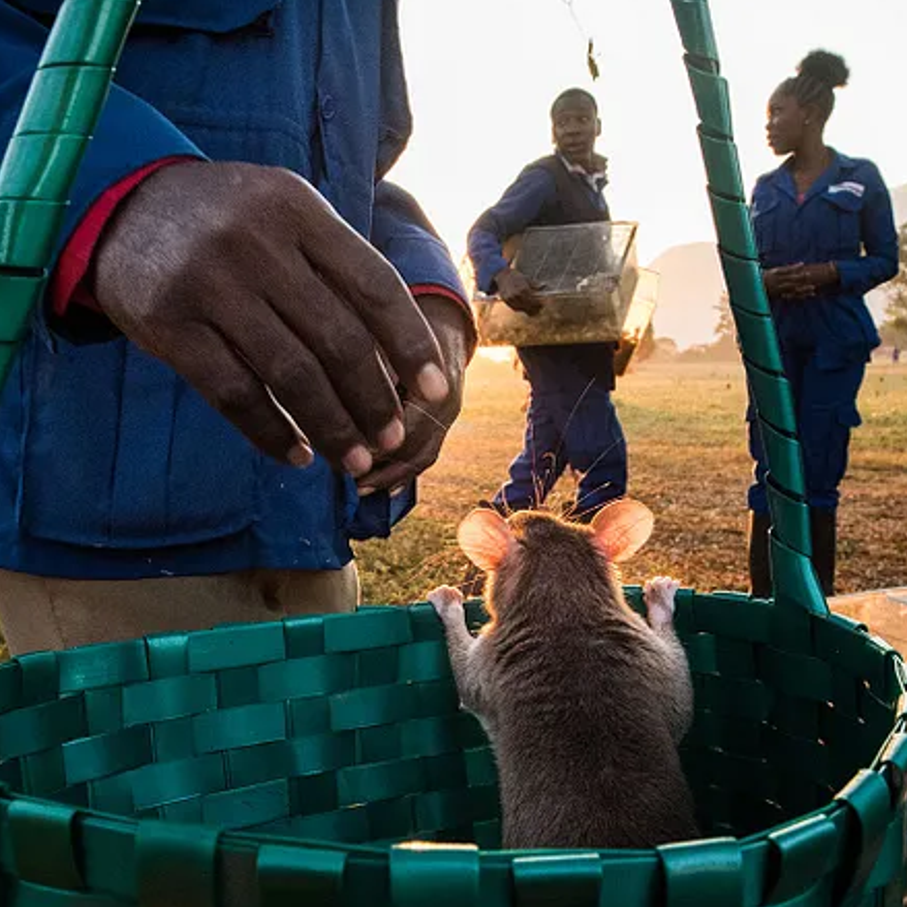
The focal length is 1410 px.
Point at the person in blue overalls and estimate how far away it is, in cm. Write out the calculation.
Position in the image: (819, 296)
Edge pixels: (823, 589), (827, 52)
Apparent span = √((827 - 823)² + (589 - 52)²) = 537 px
Real span ≈ 155.0 cm
Depth = focal length × real span / apparent span = 1410 × 155.0 / 537 = 407.0 cm
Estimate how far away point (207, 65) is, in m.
1.35
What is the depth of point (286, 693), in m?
1.31
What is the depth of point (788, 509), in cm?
115.1
